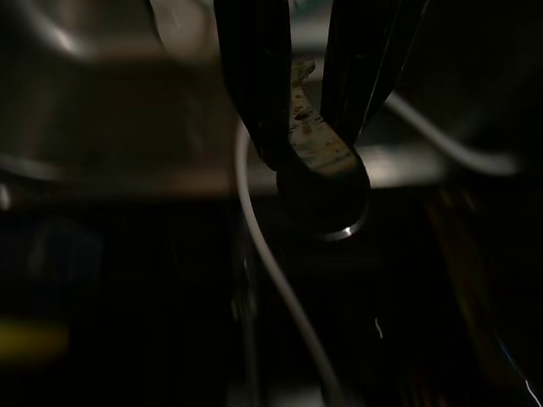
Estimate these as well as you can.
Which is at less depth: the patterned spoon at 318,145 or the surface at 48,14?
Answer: the patterned spoon at 318,145
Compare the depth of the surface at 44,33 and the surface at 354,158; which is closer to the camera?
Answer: the surface at 354,158
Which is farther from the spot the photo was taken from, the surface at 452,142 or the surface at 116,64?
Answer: the surface at 116,64
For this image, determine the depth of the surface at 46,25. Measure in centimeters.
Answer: approx. 38.5 cm
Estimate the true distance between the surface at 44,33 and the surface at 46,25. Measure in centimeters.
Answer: approx. 1.0 cm
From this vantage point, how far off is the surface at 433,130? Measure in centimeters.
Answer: approx. 36.1 cm
